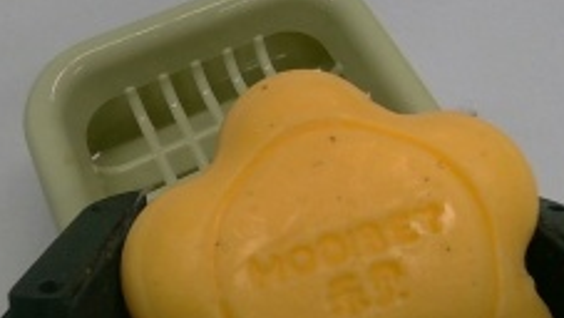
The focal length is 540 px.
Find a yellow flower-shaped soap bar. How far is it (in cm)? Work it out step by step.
Location: (331, 286)
Edge pixels: (132, 310), (523, 253)
Apparent size = sqrt((523 - 132)**2 + (310 - 253)**2) = 395 px
Physical size ~ 5.3 cm
Depth = focal length * physical size / apparent size = 540 * 5.3 / 395 = 7.2 cm
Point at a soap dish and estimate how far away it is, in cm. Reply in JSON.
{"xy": [132, 95], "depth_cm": 13.3}
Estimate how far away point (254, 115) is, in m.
0.079
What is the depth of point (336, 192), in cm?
6.9
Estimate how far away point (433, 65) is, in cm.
16.2
